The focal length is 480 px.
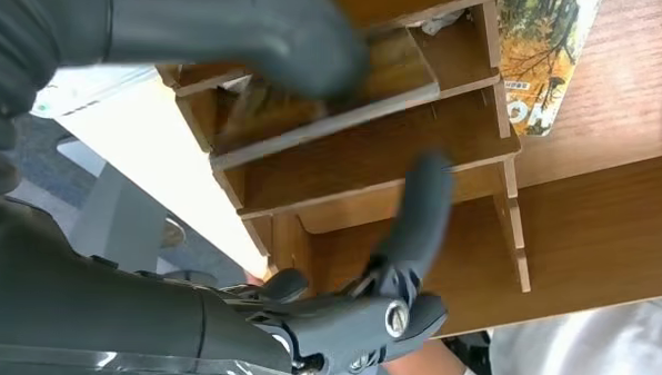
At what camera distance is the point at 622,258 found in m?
0.200

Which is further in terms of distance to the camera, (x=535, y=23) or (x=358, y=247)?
(x=358, y=247)

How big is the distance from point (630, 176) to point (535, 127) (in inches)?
2.13

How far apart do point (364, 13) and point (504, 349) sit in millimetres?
791

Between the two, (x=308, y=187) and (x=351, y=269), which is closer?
(x=308, y=187)

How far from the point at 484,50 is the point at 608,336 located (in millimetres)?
752

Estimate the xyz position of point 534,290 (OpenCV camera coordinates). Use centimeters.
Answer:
(8.9, 4.5, 20.5)

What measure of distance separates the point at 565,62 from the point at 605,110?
0.034 meters

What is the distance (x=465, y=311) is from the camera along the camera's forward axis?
21.1cm

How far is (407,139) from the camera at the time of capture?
0.574 feet

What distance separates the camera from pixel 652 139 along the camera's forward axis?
0.695ft

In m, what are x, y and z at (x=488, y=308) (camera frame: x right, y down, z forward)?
(0.069, 0.053, 0.208)

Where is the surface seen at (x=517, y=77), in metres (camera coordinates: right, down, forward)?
(0.076, -0.045, 0.194)

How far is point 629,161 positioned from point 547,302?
0.261ft

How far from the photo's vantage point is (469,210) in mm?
235

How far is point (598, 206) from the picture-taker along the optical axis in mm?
215

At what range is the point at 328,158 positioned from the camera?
0.183m

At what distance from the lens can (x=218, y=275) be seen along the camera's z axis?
2543mm

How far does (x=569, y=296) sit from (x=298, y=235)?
0.411 ft

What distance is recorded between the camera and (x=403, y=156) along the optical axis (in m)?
0.172

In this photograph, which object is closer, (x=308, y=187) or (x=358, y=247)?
(x=308, y=187)
